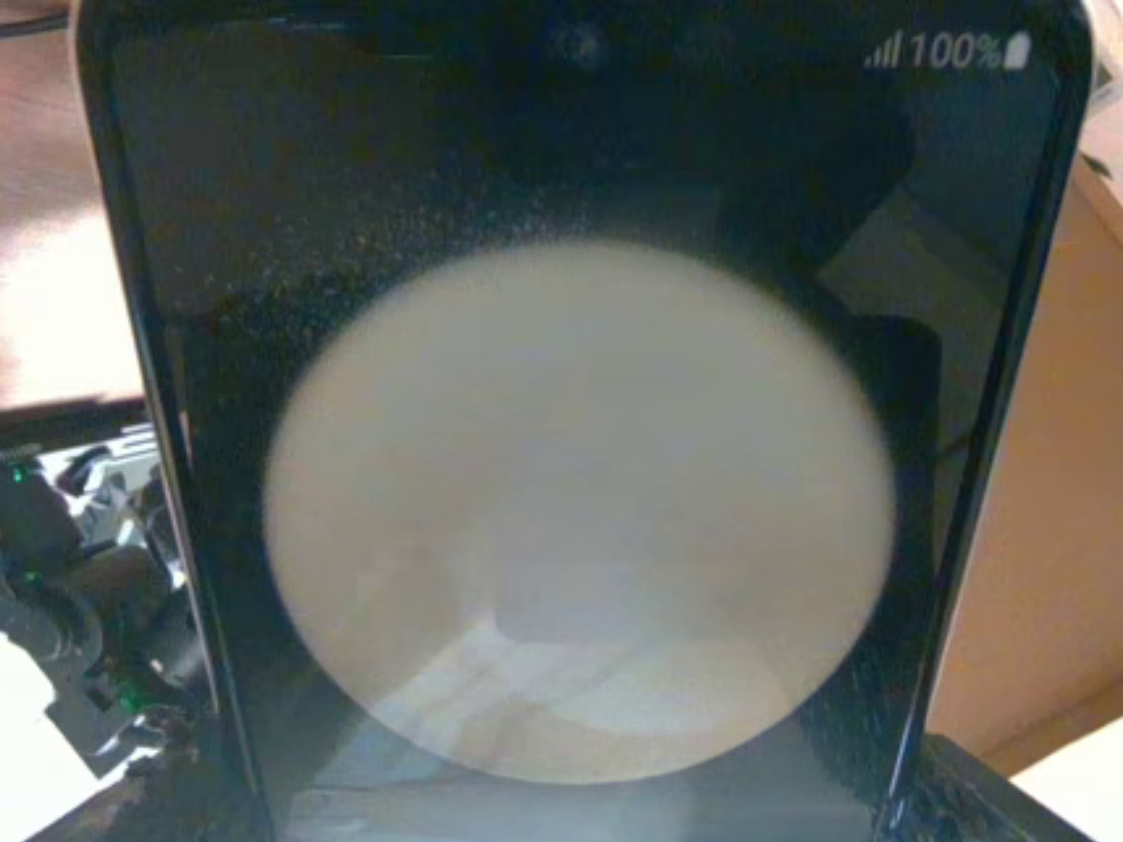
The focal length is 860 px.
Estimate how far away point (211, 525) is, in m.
0.078
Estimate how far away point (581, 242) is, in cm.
6.8
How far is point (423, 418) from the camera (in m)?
0.074
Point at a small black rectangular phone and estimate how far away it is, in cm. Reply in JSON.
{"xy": [583, 260], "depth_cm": 6.9}
